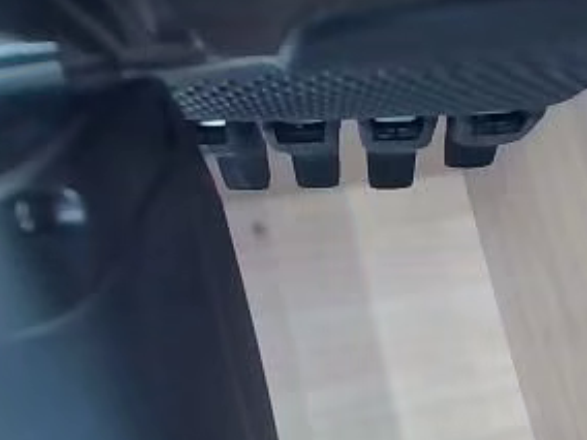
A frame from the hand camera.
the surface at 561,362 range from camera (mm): 452
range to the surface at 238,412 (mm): 69
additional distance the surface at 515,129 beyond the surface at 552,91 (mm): 23
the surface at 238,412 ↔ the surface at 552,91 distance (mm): 53
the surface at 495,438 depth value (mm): 511
